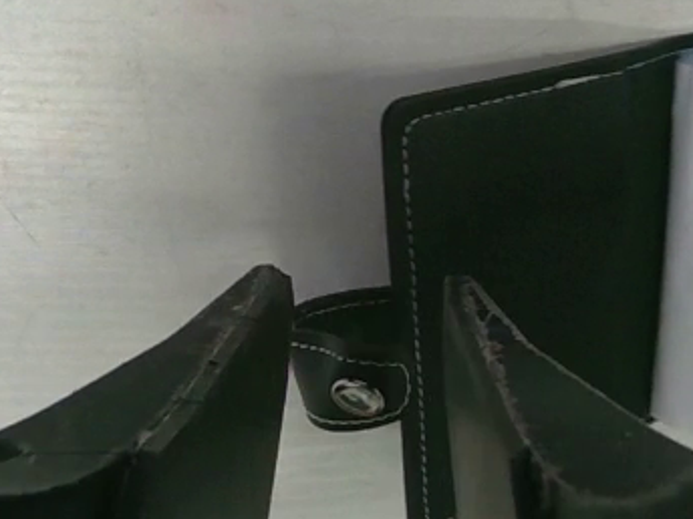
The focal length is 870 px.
- Estimate the camera's range to the point at x=432, y=212.
- 0.172 metres
- Estimate the camera's range to the point at x=77, y=355.
- 0.209 metres
- Estimate the camera's range to the point at x=438, y=286.
- 0.180 metres
- Estimate the camera's range to the point at x=119, y=419.
- 0.087 metres
- Estimate the camera's range to the point at x=550, y=159.
- 0.180 metres
- Estimate the camera's range to the point at x=174, y=248.
- 0.200 metres
- Please report the distance between the lens and the point at x=377, y=453.
- 0.232 metres
- how far is the point at x=377, y=453 from the point at x=77, y=355 in real life
- 0.080 metres
